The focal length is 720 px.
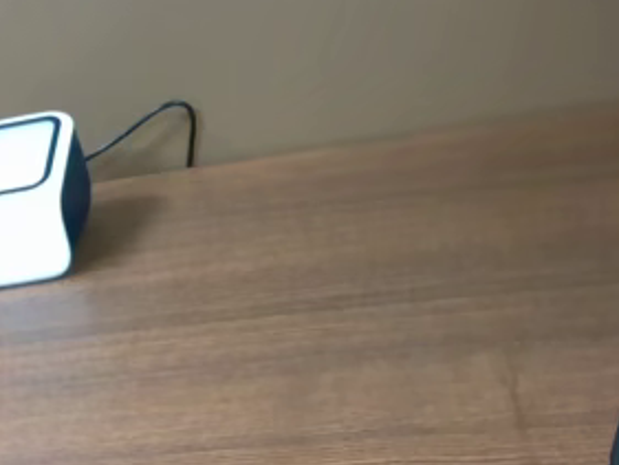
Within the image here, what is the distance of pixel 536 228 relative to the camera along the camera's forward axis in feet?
1.525

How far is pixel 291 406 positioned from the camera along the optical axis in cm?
36.6

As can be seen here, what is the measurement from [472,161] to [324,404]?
0.266 meters

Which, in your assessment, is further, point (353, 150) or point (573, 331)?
point (353, 150)

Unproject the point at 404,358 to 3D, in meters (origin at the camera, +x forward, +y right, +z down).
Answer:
(0.383, 0.049, 0.065)

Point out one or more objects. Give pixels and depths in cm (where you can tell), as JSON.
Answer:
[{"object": "dark cable", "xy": [192, 131]}, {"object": "scanner", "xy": [16, 201], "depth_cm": 48.8}]

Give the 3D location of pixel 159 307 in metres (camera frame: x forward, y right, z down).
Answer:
(0.456, -0.096, 0.047)

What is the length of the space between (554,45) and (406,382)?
0.350 metres

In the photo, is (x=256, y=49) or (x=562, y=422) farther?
(x=256, y=49)

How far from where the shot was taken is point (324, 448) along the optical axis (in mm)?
339

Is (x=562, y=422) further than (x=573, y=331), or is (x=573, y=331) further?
(x=573, y=331)

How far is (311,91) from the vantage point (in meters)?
0.606

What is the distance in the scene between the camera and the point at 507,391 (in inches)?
13.83

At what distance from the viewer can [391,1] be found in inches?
22.31

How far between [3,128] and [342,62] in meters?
0.281

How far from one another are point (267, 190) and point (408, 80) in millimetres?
153

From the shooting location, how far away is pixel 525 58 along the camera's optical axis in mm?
591

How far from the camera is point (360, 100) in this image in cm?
61.1
